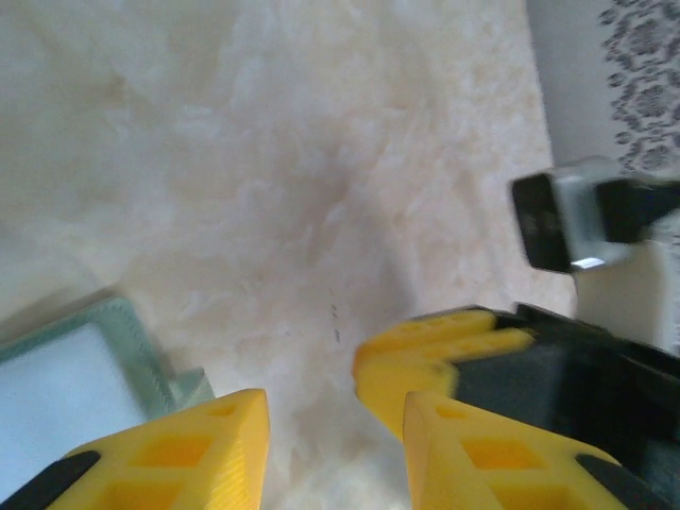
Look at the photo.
Prompt: The spot at (545, 423) is how far from the camera? [cm]
Response: The spot at (545, 423) sits about 13.5 centimeters away.

Prompt: The spot at (91, 374) and the spot at (272, 349): which one is nearer to the camera?
Response: Closer: the spot at (91, 374)

Prompt: Check whether the distance from the camera to the spot at (561, 182) is below 6.6 centimeters.
Response: No.

Prompt: Distance from the spot at (669, 253) to the spot at (517, 351)? [cm]
Response: approx 6.7 centimeters

Prompt: whats closer to the camera the spot at (542, 203) or the spot at (669, 253)
Response: The spot at (669, 253) is closer to the camera.

